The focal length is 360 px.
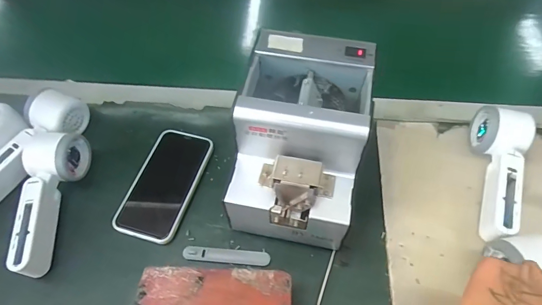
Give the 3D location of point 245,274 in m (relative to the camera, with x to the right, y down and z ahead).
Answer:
(-0.024, 0.117, 0.343)

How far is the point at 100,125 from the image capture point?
489 millimetres

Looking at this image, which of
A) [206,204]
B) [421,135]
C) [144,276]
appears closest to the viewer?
[144,276]

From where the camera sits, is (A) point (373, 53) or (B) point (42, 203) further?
(B) point (42, 203)

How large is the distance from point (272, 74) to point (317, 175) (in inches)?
4.97

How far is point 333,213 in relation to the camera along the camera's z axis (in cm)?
33.7

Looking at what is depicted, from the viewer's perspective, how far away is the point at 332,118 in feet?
1.03

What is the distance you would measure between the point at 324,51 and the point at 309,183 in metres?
0.14

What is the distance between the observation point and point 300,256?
0.39 meters

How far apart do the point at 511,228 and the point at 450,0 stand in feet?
1.64

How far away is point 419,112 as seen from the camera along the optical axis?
1.646 ft

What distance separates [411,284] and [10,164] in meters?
0.47

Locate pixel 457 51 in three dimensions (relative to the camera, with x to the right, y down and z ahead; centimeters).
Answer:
(36.8, -19.9, 70.3)

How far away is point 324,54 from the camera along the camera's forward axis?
361mm

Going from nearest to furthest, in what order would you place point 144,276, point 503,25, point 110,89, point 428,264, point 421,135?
point 144,276 → point 428,264 → point 421,135 → point 110,89 → point 503,25

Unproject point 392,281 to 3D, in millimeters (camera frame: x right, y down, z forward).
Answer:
(128, 136, 375)

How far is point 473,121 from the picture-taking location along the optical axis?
1.532 feet

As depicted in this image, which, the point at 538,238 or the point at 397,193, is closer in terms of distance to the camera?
the point at 538,238

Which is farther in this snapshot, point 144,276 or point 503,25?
point 503,25

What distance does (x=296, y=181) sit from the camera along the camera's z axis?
330mm

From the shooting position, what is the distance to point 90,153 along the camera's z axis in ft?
1.50

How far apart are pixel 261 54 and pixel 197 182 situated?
0.571 ft

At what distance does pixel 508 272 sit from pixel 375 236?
14.6 centimetres
